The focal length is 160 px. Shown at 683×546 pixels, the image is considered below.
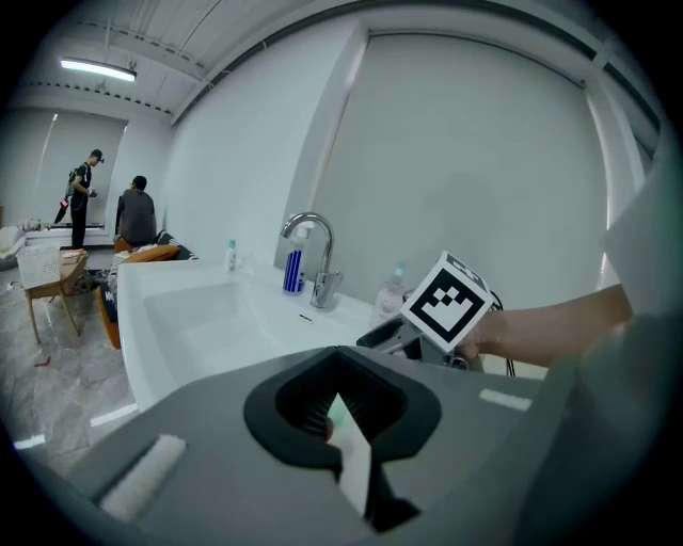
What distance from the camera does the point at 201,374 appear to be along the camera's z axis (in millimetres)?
256

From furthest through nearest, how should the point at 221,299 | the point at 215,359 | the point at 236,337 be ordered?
the point at 221,299 → the point at 236,337 → the point at 215,359

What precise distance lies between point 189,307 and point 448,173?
1003mm

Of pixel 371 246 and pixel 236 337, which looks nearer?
pixel 236 337

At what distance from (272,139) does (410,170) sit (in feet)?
2.122

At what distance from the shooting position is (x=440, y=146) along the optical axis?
1.641 feet

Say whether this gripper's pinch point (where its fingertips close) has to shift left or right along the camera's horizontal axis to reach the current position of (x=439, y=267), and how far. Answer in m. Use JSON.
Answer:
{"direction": "right", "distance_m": 0.086}

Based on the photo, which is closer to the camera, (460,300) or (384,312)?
(460,300)

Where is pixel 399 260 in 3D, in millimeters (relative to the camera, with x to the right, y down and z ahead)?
(241, -39, 610)

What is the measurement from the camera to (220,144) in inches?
32.43

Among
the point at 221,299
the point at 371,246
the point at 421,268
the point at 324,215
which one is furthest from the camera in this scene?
the point at 324,215

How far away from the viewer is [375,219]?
2.073 ft

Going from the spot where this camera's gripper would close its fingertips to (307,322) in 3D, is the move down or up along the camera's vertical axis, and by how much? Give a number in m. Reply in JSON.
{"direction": "down", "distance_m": 0.092}

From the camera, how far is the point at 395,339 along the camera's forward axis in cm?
17.8

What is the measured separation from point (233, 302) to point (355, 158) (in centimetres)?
77.1

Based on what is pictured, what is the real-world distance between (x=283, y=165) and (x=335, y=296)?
0.578 m

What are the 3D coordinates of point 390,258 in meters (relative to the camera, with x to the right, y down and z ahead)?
(0.206, -0.048, 0.623)

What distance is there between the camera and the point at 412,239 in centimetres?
58.5

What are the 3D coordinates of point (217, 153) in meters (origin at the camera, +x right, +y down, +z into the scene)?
(-0.866, -0.844, 0.836)

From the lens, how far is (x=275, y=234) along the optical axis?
618 millimetres

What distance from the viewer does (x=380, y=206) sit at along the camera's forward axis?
24.39 inches

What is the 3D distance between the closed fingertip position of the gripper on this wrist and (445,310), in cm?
9.7

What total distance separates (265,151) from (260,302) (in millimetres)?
697

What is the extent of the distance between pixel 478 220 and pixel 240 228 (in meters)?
1.036

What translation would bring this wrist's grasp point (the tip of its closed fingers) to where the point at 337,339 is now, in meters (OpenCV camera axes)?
(-0.010, 0.127, 0.290)

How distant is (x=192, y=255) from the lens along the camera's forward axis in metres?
0.967

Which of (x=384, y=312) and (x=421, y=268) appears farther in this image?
(x=421, y=268)
